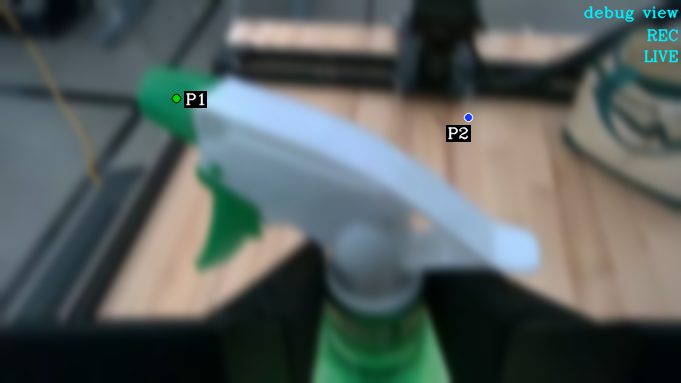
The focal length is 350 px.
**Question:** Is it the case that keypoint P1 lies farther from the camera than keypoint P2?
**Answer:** no

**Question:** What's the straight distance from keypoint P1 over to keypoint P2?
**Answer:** Approximately 0.519m.

